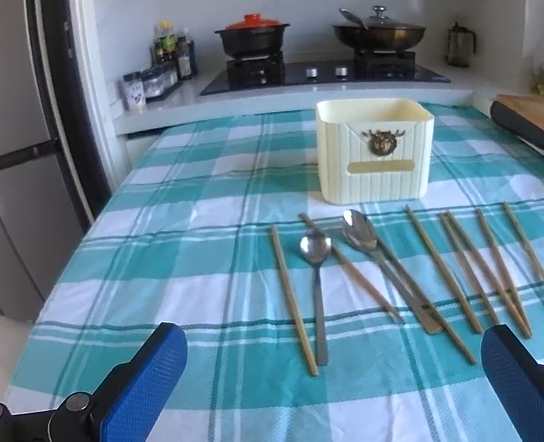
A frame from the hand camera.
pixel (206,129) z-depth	858 millimetres
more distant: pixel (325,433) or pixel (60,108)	pixel (60,108)
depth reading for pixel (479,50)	1068 millimetres
